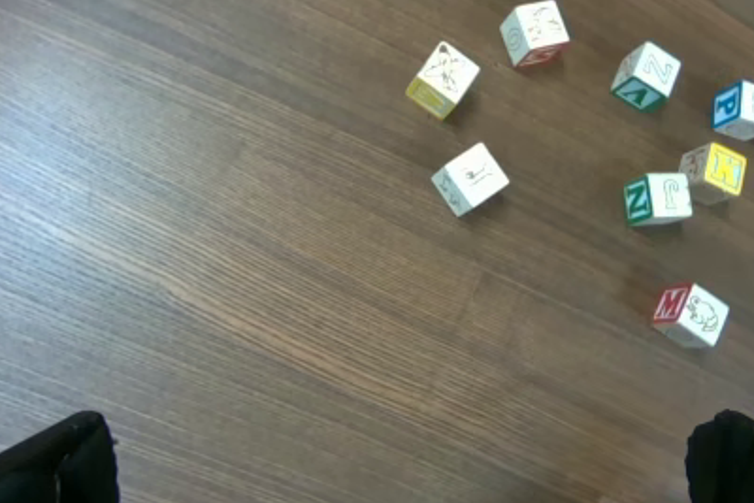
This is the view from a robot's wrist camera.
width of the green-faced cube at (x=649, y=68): 3.9 centimetres
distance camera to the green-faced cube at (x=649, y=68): 40.9 centimetres
